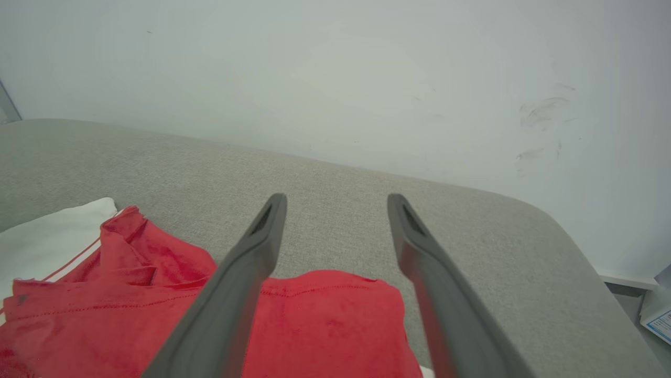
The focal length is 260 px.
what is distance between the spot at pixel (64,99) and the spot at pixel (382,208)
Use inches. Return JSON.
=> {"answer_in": 37.4}
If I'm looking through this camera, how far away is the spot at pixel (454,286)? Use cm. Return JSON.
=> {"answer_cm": 6.9}
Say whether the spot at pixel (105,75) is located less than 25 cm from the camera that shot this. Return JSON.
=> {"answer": false}
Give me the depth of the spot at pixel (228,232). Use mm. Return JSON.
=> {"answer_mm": 290}
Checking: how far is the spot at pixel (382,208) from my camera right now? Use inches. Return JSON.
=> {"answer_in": 14.1}
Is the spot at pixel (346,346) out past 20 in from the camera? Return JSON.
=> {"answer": false}
